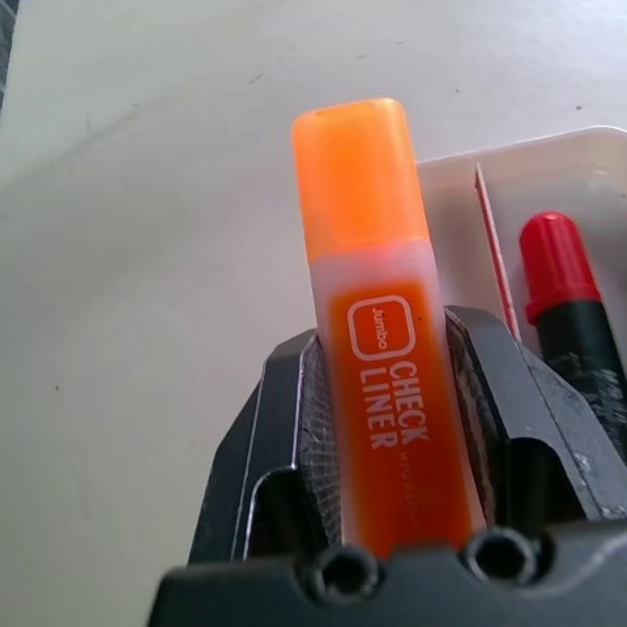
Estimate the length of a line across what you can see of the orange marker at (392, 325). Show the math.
True size ≈ 2.2 cm
Edges: (320, 335), (443, 319)
Apparent size = √((443 − 320)² + (335 − 319)²) = 124 px
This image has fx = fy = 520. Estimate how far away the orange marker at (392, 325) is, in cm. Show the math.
Distance from the camera = focal length × true size ÷ apparent size = 520 × 2.2 ÷ 124 = 9.2 cm
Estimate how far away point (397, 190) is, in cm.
9.7
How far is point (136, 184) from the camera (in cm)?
20.7
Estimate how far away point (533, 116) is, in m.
0.186
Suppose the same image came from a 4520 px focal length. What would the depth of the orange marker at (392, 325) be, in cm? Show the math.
Distance from the camera = focal length × true size ÷ apparent size = 4520 × 2.2 ÷ 124 = 80.2 cm
